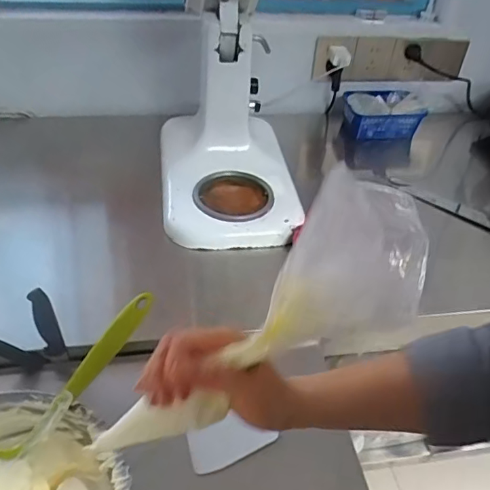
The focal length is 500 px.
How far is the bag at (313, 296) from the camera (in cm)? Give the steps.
Opposite edges: (343, 164), (93, 451)
Actual size ≈ 27.0 cm
Apparent size = √((343 − 93)² + (451 − 164)²) = 381 px
Distance = focal length × actual size ÷ apparent size = 500 × 27.0 ÷ 381 = 35.4 cm
